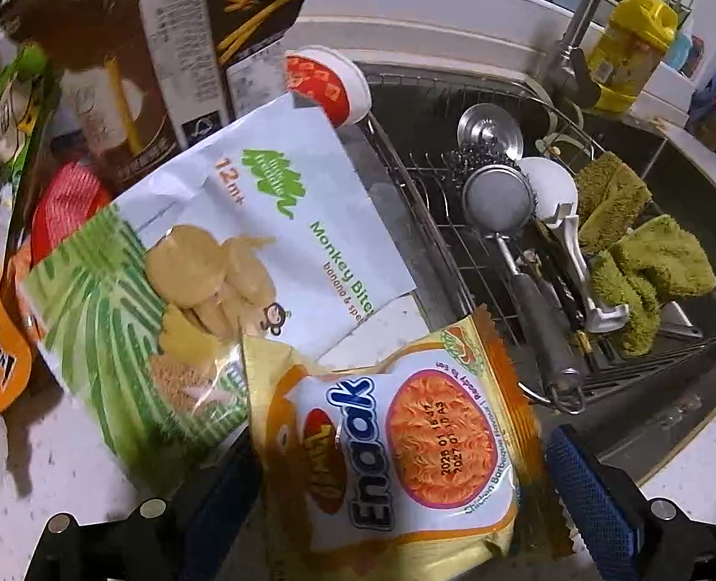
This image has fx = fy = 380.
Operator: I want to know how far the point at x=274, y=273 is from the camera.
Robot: 5.4 inches
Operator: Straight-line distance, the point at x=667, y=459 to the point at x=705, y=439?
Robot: 2.2 inches
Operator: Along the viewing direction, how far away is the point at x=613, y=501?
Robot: 2.4 inches
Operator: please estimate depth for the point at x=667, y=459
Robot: 4.8 inches
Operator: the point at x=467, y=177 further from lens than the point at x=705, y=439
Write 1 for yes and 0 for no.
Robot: 1
